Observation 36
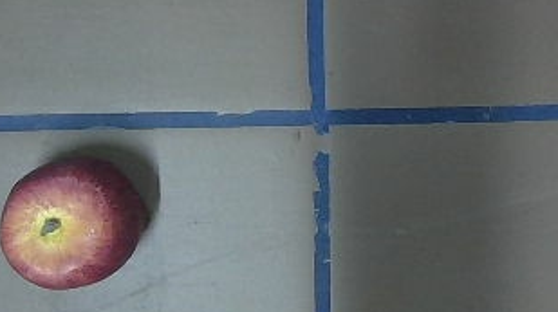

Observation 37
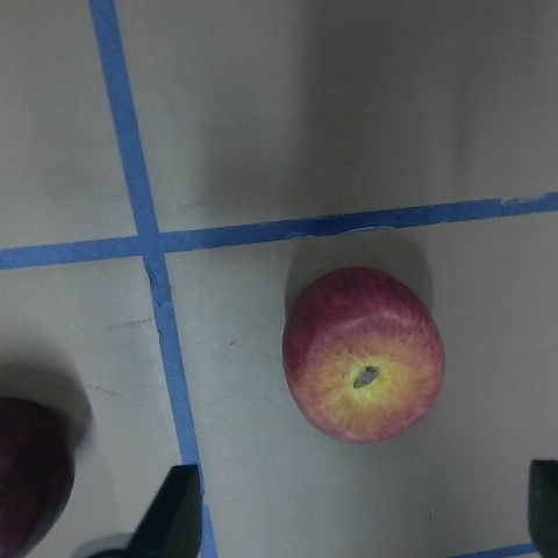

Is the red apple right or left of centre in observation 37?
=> right
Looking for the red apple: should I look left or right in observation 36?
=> left
